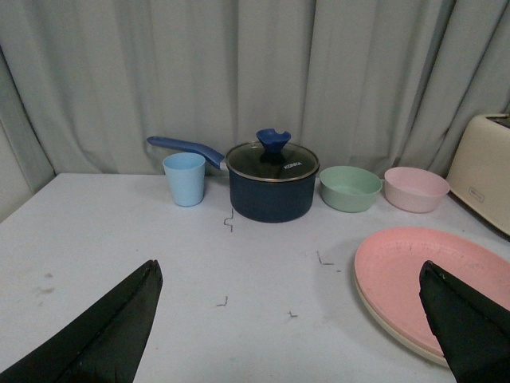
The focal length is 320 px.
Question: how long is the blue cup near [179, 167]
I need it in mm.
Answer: Physically, the blue cup near [179, 167] is about 101mm in length.

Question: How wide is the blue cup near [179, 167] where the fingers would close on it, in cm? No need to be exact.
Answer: Width-wise, the blue cup near [179, 167] comes in at 6cm.

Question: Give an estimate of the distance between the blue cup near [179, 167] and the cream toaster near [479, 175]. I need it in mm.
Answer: Measured in 3D, the distance from the blue cup near [179, 167] to the cream toaster near [479, 175] is 558mm.

